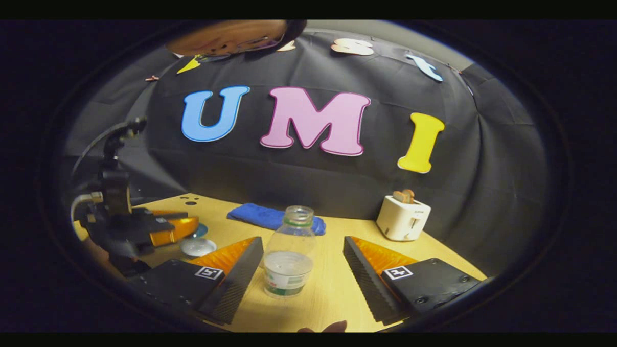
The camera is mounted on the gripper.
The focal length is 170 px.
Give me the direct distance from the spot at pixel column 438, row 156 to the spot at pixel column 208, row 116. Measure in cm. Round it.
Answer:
107 cm.
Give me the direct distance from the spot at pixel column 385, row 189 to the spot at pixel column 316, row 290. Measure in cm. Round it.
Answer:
55 cm.
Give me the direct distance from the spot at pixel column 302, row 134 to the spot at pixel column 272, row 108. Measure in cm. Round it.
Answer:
18 cm.
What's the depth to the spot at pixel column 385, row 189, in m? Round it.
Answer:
0.65 m.
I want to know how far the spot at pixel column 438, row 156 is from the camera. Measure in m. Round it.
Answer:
0.59 m.
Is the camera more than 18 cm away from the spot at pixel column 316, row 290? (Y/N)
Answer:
Y.
